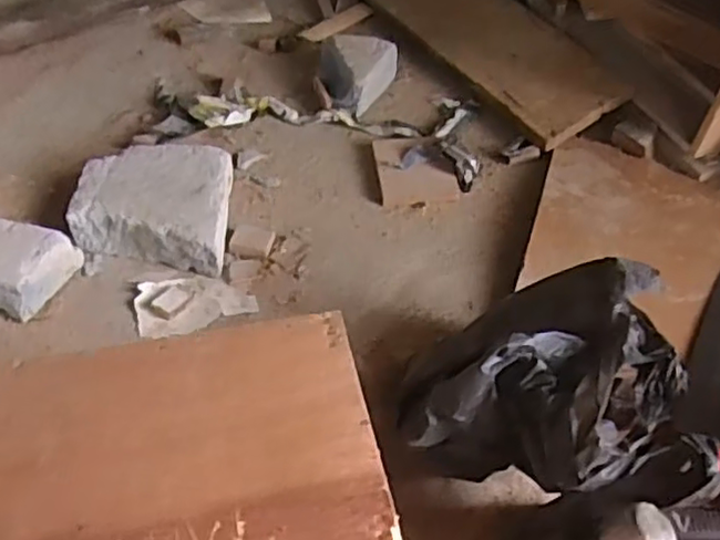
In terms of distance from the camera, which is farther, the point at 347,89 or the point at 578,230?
the point at 347,89

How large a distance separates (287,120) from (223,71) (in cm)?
17.0

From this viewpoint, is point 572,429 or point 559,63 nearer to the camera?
point 572,429

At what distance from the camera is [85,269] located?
0.959 m

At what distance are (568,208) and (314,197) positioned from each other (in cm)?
36.6

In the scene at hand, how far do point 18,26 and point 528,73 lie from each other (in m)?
0.872

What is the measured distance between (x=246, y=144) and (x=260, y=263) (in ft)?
0.813

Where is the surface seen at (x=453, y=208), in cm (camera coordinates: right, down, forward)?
(13.6, -9.0, 106.1)

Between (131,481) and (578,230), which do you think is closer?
(131,481)

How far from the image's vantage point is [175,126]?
1.129 metres

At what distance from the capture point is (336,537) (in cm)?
54.2

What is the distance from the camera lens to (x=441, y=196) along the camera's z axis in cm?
107.2

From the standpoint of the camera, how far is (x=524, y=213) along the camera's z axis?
3.456 feet

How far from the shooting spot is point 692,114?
1.242m

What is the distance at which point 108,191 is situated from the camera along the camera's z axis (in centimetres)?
96.9

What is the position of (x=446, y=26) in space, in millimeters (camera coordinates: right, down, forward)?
(153, -430, 1283)

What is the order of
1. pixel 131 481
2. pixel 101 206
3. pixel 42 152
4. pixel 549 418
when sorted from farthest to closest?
pixel 42 152 → pixel 101 206 → pixel 549 418 → pixel 131 481

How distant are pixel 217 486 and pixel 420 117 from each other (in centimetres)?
77.7

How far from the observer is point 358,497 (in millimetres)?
560

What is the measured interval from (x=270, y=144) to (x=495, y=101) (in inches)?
14.66

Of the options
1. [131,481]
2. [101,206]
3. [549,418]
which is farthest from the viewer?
[101,206]

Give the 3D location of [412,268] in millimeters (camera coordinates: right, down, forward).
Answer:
(72, -2, 992)

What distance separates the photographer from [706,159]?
1119mm
